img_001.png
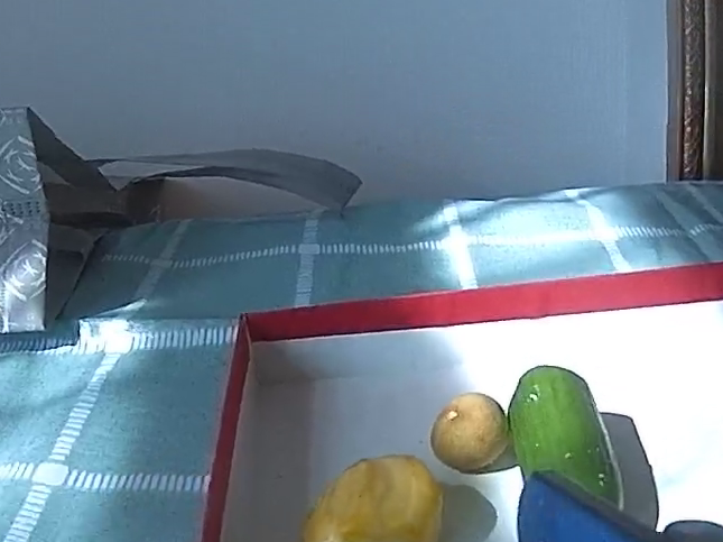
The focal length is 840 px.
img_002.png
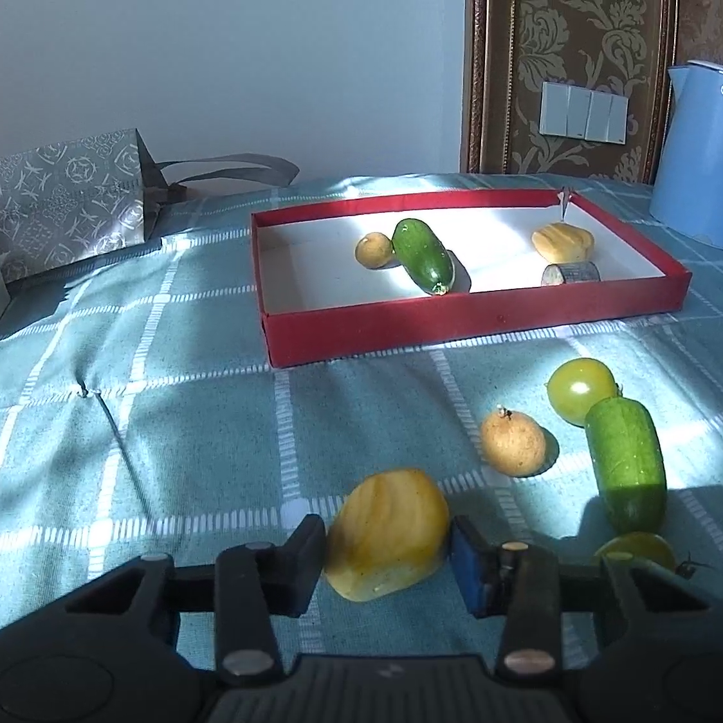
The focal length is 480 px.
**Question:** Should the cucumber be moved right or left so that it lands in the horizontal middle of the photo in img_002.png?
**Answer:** left

